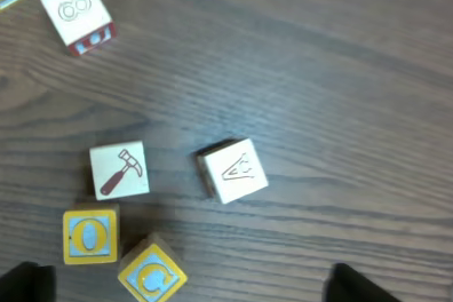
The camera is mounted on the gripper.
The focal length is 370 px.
Splitting the photo down the middle, which half would be wrong to throw away if the hammer cube near (x=118, y=159) is needed, right or left?
Answer: Left
The hammer cube near (x=118, y=159) lands on which side, right or left, if the image is flipped top-to-bottom?
Answer: Left
